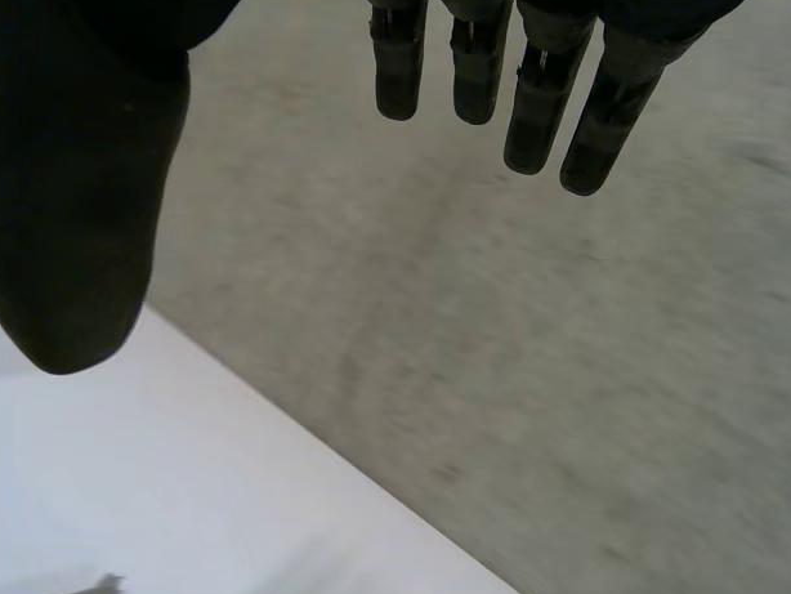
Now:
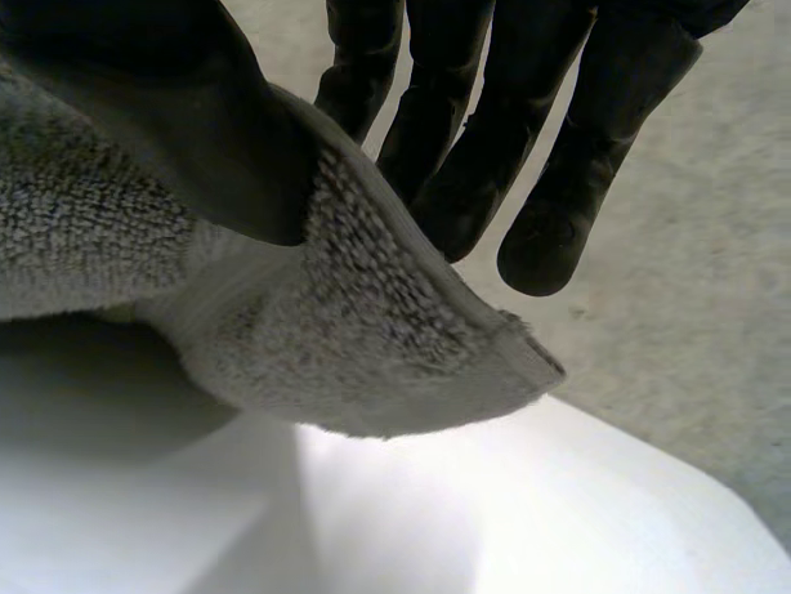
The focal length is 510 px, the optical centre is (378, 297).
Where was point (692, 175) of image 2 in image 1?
[747, 438]
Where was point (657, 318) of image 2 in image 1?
[699, 579]
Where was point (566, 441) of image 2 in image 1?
out of view
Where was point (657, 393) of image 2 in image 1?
out of view
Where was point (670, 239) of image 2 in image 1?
[719, 498]
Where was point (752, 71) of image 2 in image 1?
out of view
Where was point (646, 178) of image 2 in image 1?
[697, 430]
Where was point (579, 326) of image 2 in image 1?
[612, 568]
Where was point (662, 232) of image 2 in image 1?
[711, 489]
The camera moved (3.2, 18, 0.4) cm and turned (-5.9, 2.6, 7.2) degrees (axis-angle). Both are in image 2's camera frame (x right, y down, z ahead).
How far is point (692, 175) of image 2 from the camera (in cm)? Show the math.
Same point in image 1: (747, 438)
Lens distortion: small
Corrected for the turn = (747, 438) rotated by (5.9, -2.6, -7.2) degrees = (717, 336)
Disparity in y = 336 - 175 = 161 px
Pixels from centre = 336 - 297 = 39 px
Depth = (focal length * move down - pixels from centre * move ahead) / disparity = (510 * 18 - 39 * 0.4) / 161 = (9180 - 15.6) / 161 = 9164.4 / 161 = 56.9 cm
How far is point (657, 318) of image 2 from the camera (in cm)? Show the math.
Same point in image 1: (699, 579)
Lens distortion: small
Corrected for the turn = (699, 579) rotated by (5.9, -2.6, -7.2) degrees = (681, 470)
Disparity in y = 470 - 318 = 152 px
Pixels from centre = 470 - 297 = 173 px
Depth = (focal length * move down - pixels from centre * move ahead) / disparity = (510 * 18 - 173 * 0.4) / 152 = (9180 - 69.2) / 152 = 9110.8 / 152 = 59.9 cm
